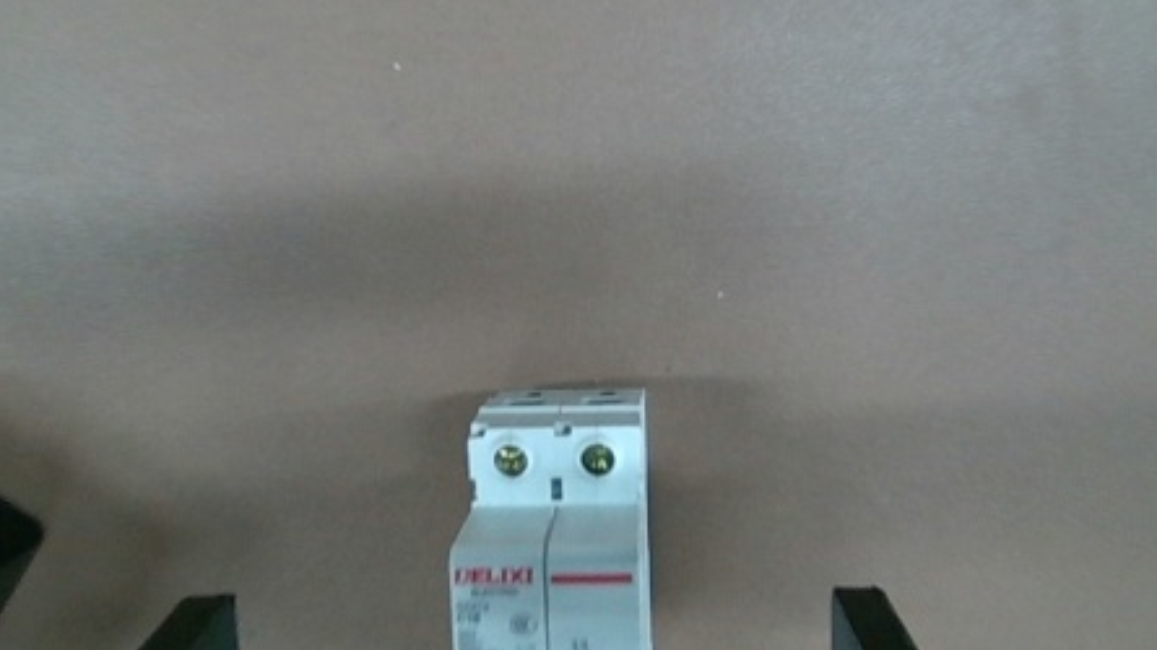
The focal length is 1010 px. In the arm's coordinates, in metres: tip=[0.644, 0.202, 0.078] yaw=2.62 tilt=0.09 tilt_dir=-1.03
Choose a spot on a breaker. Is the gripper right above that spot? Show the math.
Breaker: at (552, 591)
Going straight down, the gripper lands at: (552, 556)
Gap right in the image ≈ 0.001 m
Gap up in the image ≈ -0.006 m
Image right, in the arm's axes = (cos(yaw), sin(yaw)) = (cos(2.62), sin(2.62)) = (-0.867, 0.498)
Image up, in the arm's axes = (-sin(yaw), cos(yaw)) = (-0.498, -0.867)
Move = gap right × image right + gap up × image up = 0.001 × (-0.867, 0.498) + (-0.006) × (-0.498, -0.867) = (0.002, 0.006) m
Target = tip + move = (0.644, 0.202) + (0.002, 0.006) = (0.646, 0.208) m
Length of the move = √(0.002² + 0.006²) = 0.006 m
Lined up (within 0.02 m)? 0.006 < 0.02, so yes
